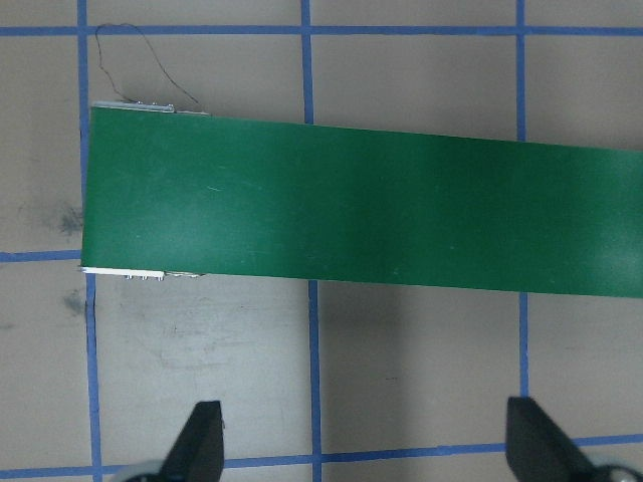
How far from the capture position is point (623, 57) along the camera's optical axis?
0.544m

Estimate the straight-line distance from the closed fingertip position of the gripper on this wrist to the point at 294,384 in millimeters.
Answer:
379

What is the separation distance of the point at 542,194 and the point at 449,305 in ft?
0.516

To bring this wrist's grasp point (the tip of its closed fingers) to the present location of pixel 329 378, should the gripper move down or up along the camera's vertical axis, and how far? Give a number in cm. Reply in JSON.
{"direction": "down", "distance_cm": 9.7}

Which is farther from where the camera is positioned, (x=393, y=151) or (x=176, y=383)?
(x=176, y=383)

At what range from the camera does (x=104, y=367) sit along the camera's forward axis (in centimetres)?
50.9

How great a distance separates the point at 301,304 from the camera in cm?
52.2

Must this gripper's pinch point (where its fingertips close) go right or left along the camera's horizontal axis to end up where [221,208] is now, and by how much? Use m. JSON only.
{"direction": "left", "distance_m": 0.111}

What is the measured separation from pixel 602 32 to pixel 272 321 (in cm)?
50.9

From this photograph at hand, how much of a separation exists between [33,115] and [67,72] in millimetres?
59

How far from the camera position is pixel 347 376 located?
1.726ft

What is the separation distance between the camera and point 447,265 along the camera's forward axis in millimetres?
459

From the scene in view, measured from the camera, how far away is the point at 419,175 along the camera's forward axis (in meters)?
0.456

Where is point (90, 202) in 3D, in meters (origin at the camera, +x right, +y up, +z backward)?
(-0.221, 0.036, -0.436)

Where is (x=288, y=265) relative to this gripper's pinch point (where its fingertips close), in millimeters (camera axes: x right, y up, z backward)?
(-47, 34, -286)

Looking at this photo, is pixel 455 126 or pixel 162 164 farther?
pixel 455 126

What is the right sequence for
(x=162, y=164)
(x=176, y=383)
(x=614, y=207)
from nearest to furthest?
(x=162, y=164), (x=614, y=207), (x=176, y=383)

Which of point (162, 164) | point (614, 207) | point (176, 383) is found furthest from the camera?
point (176, 383)

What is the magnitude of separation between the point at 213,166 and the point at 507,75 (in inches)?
13.81

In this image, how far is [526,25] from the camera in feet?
1.755

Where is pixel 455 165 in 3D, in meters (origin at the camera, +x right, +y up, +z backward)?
(0.128, 0.074, -0.460)

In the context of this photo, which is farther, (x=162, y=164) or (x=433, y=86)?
(x=433, y=86)

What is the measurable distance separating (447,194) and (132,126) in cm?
31.0

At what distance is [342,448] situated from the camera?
1.728 feet

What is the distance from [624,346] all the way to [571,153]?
251 mm

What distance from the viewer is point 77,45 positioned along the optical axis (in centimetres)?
50.3

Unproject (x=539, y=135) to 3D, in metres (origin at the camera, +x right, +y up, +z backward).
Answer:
(0.247, 0.122, -0.538)
